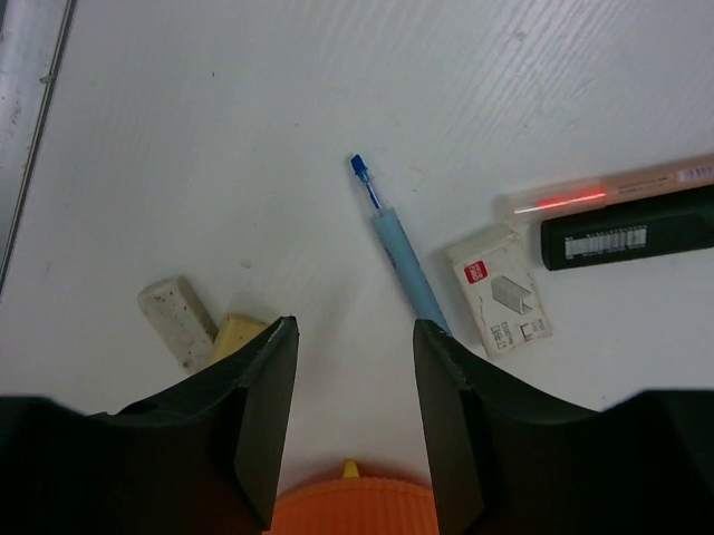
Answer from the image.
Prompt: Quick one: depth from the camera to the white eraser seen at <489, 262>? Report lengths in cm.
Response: The white eraser seen at <489, 262> sits about 18.0 centimeters away.

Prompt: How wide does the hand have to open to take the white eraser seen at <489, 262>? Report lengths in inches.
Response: Maybe 1.1 inches.

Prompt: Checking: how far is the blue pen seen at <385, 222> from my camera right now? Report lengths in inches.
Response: Around 7.2 inches.

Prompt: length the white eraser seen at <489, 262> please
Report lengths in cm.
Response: Estimated 5.5 centimeters.

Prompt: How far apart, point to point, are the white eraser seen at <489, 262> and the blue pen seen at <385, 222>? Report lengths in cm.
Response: My estimate is 4.6 centimeters.

